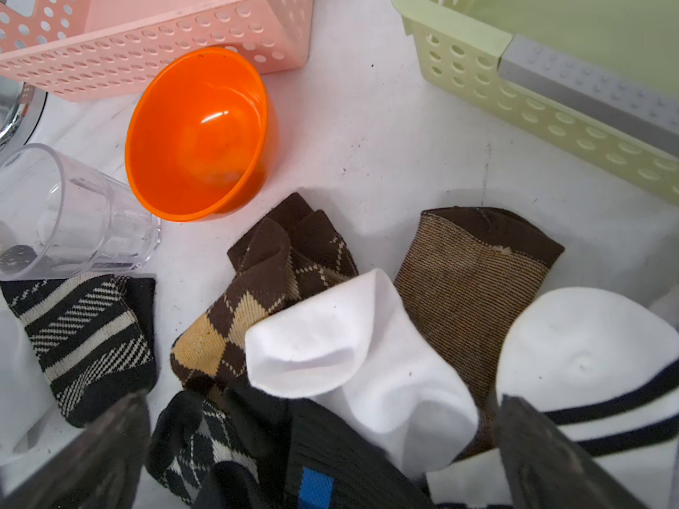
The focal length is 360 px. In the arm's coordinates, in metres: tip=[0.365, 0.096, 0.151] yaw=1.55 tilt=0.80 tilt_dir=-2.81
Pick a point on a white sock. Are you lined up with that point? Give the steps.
White sock: at (342, 349)
Going straight down, the gripper lands at: (377, 379)
Offset right in the image ≈ -0.018 m
Offset up in the image ≈ 0.011 m
Image right, in the arm's axes = (cos(yaw), sin(yaw)) = (cos(1.55), sin(1.55)) = (0.021, 1.000)
Image up, in the arm's axes = (-sin(yaw), cos(yaw)) = (-1.000, 0.021)
Move = offset right × image right + offset up × image up = -0.018 × (0.021, 1.000) + 0.011 × (-1.000, 0.021) = (-0.011, -0.018) m
New position = tip + move = (0.365, 0.096) + (-0.011, -0.018) = (0.354, 0.078) m
Length of the move = √((-0.011)² + (-0.018)²) = 0.021 m
Lined up (within 0.02 m)? 0.021 ≥ 0.02, so no
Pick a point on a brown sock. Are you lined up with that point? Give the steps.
Brown sock: at (306, 247)
Going straight down, the gripper lands at: (377, 379)
Offset right in the image ≈ -0.050 m
Offset up in the image ≈ 0.065 m
Image right, in the arm's axes = (cos(yaw), sin(yaw)) = (cos(1.55), sin(1.55)) = (0.021, 1.000)
Image up, in the arm's axes = (-sin(yaw), cos(yaw)) = (-1.000, 0.021)
Move = offset right × image right + offset up × image up = -0.050 × (0.021, 1.000) + 0.065 × (-1.000, 0.021) = (-0.066, -0.049) m
New position = tip + move = (0.365, 0.096) + (-0.066, -0.049) = (0.299, 0.047) m
Length of the move = √((-0.066)² + (-0.049)²) = 0.082 m
Lined up (within 0.02 m)? 0.082 ≥ 0.02, so no
